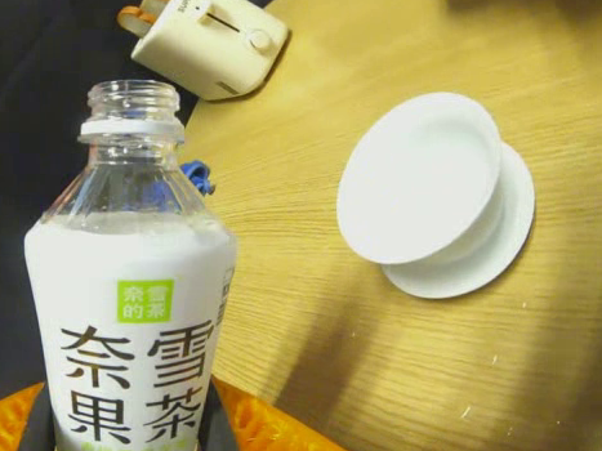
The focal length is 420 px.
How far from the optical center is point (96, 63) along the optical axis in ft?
1.770

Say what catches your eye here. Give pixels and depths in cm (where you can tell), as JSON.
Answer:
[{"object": "table", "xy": [535, 385]}, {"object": "cup", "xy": [417, 179]}, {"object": "bottle", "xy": [130, 308], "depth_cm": 8.4}]

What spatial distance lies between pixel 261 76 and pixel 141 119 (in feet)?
1.347

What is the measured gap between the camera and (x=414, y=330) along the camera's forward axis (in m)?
0.212

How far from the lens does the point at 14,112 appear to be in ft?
1.501

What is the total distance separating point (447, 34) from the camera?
0.302m

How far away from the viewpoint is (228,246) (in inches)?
3.98

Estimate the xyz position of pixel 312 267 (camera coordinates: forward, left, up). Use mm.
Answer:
(304, -10, -34)

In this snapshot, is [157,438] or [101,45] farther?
[101,45]

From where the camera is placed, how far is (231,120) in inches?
23.23

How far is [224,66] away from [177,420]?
445 mm

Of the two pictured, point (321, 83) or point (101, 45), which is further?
point (101, 45)

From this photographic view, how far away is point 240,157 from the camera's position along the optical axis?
1.666 feet

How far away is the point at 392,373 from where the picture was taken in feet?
0.676

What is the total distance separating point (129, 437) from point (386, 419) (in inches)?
5.57

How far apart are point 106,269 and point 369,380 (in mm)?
179

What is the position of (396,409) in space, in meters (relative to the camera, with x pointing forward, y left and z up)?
(0.191, -0.059, -0.102)
